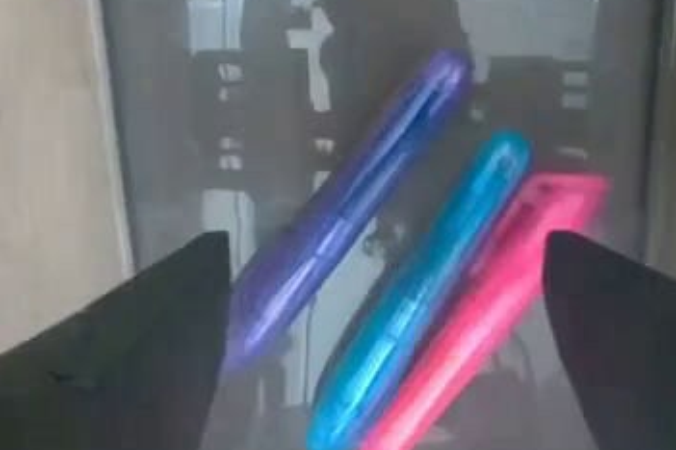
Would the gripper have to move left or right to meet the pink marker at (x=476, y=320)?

right

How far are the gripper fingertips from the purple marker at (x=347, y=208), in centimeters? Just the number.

2.3

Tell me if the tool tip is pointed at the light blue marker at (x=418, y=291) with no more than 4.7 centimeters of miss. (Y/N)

Y

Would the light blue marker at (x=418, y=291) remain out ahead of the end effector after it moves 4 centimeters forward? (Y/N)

N

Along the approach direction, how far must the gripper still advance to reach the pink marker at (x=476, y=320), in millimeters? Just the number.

16

